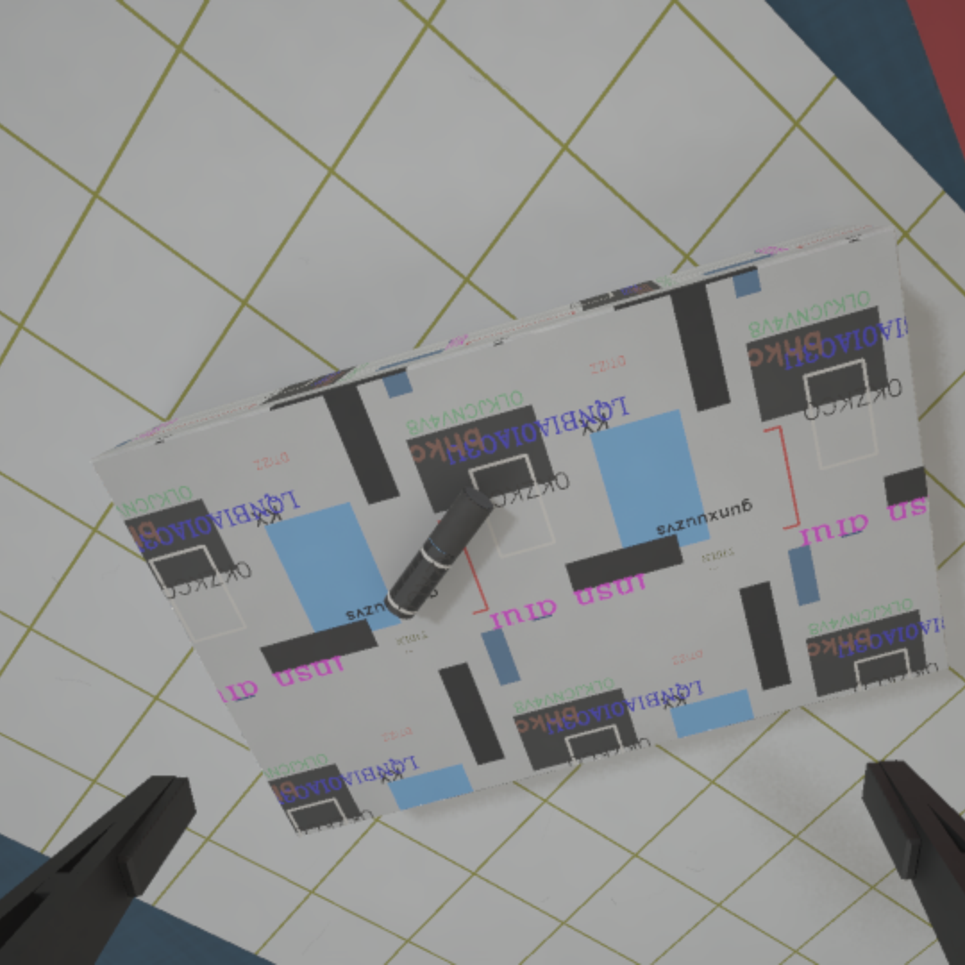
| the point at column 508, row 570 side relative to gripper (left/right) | Left. |
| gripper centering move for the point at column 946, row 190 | Right: 12.5 cm; up: 9.4 cm. |
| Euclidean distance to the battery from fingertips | 10.5 cm. |
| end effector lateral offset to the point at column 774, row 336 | Right: 6.2 cm. |
